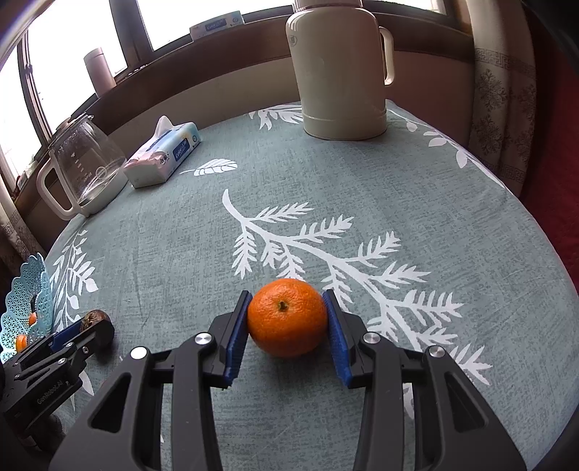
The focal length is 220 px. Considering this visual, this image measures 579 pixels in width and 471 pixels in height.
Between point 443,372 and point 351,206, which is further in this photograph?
point 351,206

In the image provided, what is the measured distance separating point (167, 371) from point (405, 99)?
0.72m

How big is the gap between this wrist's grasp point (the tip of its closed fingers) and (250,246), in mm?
59

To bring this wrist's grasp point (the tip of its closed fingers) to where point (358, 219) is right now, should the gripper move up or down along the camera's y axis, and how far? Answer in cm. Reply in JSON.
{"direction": "up", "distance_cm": 5.2}

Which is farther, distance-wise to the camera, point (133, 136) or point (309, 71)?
point (133, 136)

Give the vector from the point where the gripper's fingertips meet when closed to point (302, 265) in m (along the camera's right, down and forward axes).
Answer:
(0.009, -0.019, 0.020)

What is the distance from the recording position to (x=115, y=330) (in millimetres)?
142

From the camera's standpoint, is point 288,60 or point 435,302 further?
point 288,60

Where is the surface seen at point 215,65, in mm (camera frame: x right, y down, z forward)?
(-165, -400, 379)

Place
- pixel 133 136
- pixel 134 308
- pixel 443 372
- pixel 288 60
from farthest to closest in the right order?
pixel 133 136 → pixel 288 60 → pixel 134 308 → pixel 443 372

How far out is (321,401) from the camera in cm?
9.1

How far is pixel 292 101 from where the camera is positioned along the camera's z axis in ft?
1.53

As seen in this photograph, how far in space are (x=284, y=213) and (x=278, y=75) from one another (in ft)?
1.42

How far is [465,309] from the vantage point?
0.327ft

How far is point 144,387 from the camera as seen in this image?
0.05 metres

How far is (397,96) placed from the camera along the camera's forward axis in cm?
47.0

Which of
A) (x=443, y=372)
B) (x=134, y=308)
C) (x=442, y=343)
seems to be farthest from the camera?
(x=134, y=308)

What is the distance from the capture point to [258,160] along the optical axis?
10.00 inches

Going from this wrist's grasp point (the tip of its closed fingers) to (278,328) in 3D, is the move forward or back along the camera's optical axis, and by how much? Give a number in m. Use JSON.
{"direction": "back", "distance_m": 0.040}

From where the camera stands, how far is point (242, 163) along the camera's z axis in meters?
0.26

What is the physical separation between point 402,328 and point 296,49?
0.989 ft

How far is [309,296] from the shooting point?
0.10 meters

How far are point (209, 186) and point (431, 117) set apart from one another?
2.241 feet

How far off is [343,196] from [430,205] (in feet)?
0.25

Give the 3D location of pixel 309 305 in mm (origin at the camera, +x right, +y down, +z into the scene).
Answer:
(10, 29, 95)

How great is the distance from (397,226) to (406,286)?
1.97 inches

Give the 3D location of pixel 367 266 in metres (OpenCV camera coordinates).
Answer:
(0.052, 0.018, 0.139)
